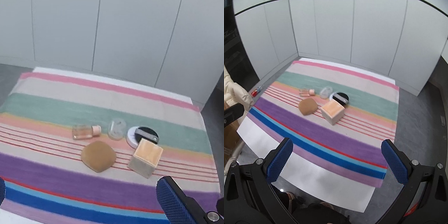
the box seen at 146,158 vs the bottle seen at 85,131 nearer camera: box
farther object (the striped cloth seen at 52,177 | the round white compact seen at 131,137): round white compact
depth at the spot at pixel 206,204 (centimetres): 32.2
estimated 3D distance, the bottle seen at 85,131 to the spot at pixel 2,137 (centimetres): 18.9
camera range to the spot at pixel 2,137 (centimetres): 34.7
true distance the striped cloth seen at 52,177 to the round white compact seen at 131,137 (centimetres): 19.2
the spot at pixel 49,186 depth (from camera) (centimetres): 29.6
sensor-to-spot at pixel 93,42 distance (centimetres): 117.4
